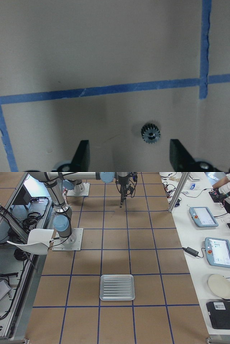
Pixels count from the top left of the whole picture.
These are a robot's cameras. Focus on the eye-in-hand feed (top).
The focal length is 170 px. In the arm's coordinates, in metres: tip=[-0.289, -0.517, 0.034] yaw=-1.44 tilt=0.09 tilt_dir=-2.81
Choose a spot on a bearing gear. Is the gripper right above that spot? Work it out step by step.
Bearing gear: at (150, 133)
Spot straight below the gripper: (125, 126)
Offset right in the picture ≈ 0.030 m
Offset up in the picture ≈ -0.008 m
Picture right, in the arm's axes = (cos(yaw), sin(yaw)) = (cos(-1.44), sin(-1.44)) = (0.130, -0.991)
Picture up, in the arm's axes = (-sin(yaw), cos(yaw)) = (0.991, 0.130)
Move = offset right × picture right + offset up × picture up = 0.030 × (0.130, -0.991) + (-0.008) × (0.991, 0.130) = (-0.004, -0.031) m
New position = tip + move = (-0.289, -0.517) + (-0.004, -0.031) = (-0.293, -0.548) m
Length of the move = √((-0.004)² + (-0.031)²) = 0.031 m
Lined up (within 0.02 m)? 0.031 ≥ 0.02, so no
